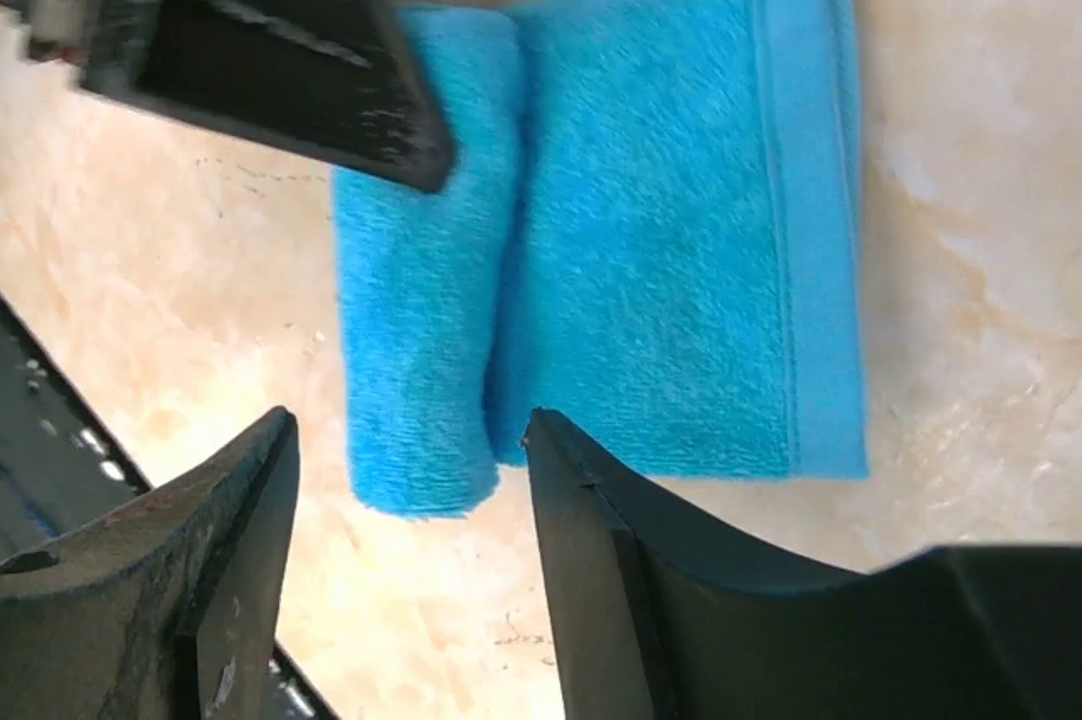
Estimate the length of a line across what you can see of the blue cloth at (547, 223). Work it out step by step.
Actual span ~ 12.3 cm
Edges: (339, 237), (857, 203)
Span in pixels = sqrt((857 - 339)**2 + (237 - 203)**2) = 519 px
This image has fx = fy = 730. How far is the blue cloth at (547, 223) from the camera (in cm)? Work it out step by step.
Depth = focal length * actual span / span in pixels = 730 * 12.3 / 519 = 17.3 cm
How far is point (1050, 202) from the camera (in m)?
0.155
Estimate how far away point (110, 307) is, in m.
0.303
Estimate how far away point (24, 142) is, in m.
0.311
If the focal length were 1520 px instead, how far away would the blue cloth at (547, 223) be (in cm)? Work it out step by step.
Depth = focal length * actual span / span in pixels = 1520 * 12.3 / 519 = 36.0 cm
